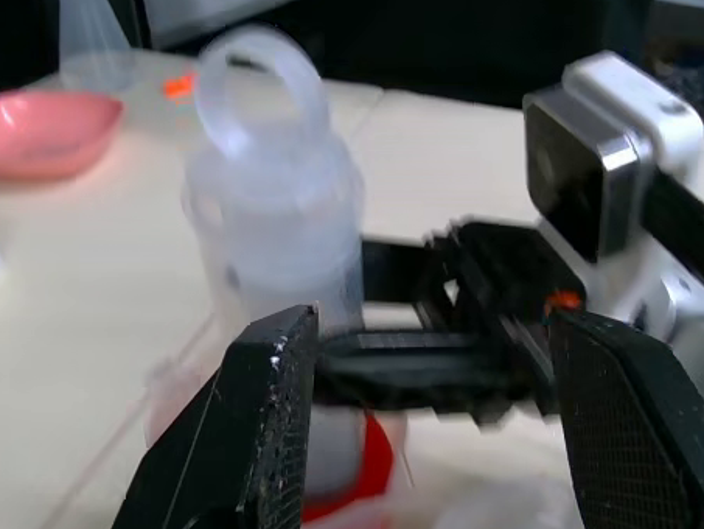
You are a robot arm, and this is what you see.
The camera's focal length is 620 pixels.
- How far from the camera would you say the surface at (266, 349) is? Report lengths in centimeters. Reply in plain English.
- I'd estimate 7.8 cm.
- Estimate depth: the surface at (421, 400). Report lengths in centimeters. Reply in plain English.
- 16.5 cm.
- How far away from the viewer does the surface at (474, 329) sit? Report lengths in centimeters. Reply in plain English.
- About 18.6 cm.
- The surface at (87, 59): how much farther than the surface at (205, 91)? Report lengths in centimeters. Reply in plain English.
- The surface at (87, 59) is farther by 55.3 cm.
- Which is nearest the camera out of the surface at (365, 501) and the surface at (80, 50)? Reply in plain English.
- The surface at (365, 501), by the look of it.
